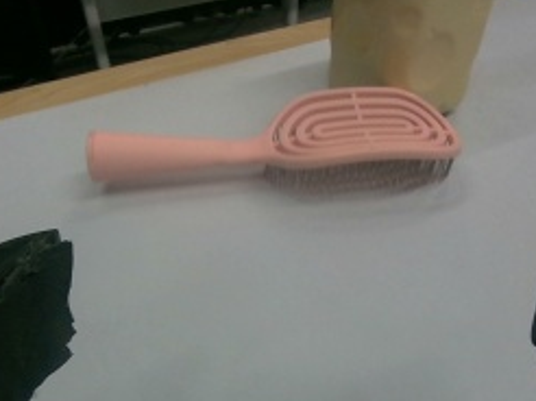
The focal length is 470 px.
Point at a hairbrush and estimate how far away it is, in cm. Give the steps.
Location: (351, 138)
Edge pixels: (87, 146), (455, 135)
Span in the image = sqrt((455 - 87)**2 + (146 - 135)**2) = 368 px
Real span ~ 21.5 cm
Depth = focal length * real span / span in the image = 470 * 21.5 / 368 = 27.5 cm
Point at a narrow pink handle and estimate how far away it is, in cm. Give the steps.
Location: (129, 158)
Edge pixels: (88, 156), (258, 156)
Span in the image = 258 - 88 = 170 px
Real span ~ 9.8 cm
Depth = focal length * real span / span in the image = 470 * 9.8 / 170 = 27.1 cm
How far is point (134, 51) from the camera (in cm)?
196.6
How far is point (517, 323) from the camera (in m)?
0.216
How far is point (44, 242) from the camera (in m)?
0.082
